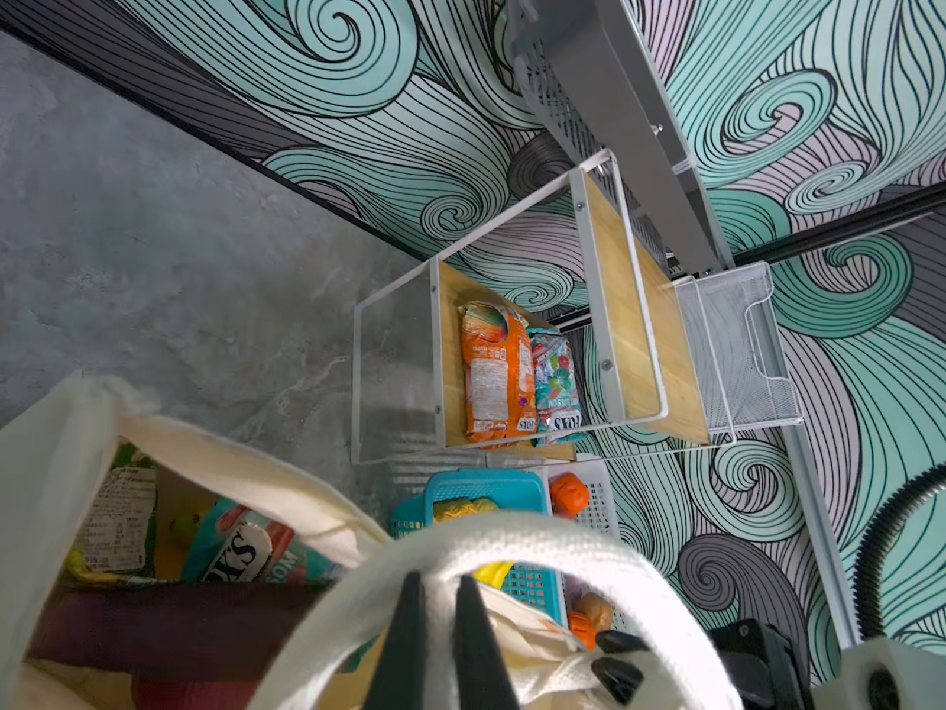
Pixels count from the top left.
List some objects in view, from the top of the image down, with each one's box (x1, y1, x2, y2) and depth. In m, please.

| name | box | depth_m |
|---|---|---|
| white metal shelf rack | [351, 150, 801, 464] | 0.314 |
| orange snack bag | [462, 302, 537, 443] | 0.445 |
| teal snack bag | [527, 328, 585, 446] | 0.531 |
| white plastic basket | [535, 459, 631, 632] | 0.797 |

